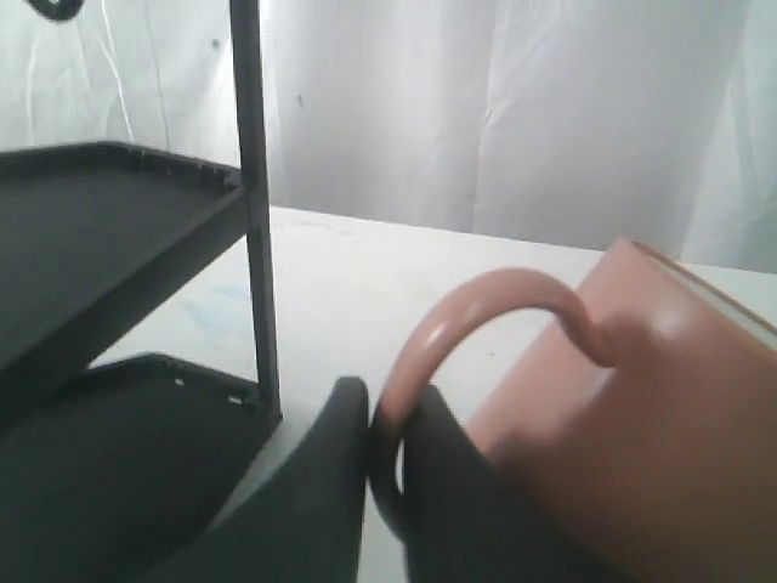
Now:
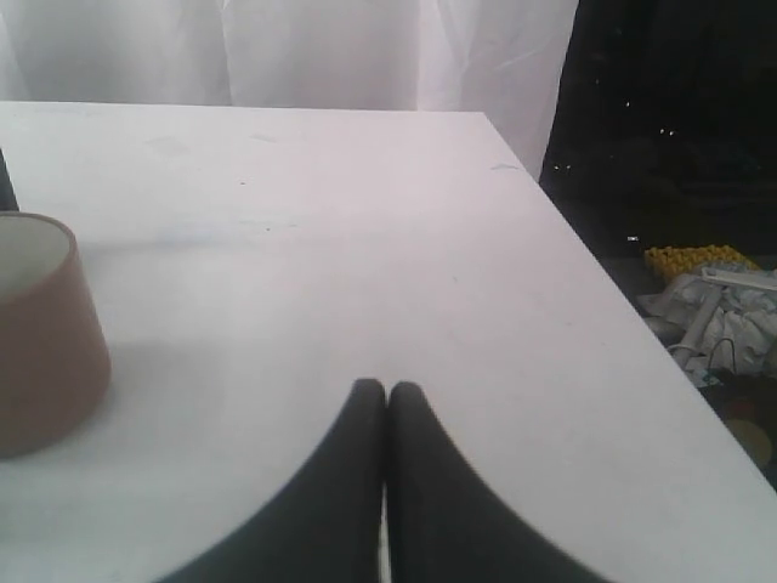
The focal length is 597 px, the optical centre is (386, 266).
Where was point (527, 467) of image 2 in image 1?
out of view
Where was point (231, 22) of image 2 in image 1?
[491, 143]
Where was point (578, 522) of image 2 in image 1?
out of view
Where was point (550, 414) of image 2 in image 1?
out of view
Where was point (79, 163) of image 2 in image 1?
[330, 298]
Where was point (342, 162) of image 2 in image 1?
hidden
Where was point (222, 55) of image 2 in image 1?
[475, 173]
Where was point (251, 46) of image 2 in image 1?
[507, 168]
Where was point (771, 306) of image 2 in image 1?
out of view
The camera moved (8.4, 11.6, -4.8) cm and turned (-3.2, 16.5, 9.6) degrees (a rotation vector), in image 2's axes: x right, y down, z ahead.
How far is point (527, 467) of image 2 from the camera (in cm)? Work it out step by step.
Match in image 1: out of view, so can't triangulate
Estimated depth ~ 30.6 cm
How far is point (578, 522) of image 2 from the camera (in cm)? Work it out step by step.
Match in image 1: out of view, so can't triangulate
Estimated depth ~ 28.2 cm
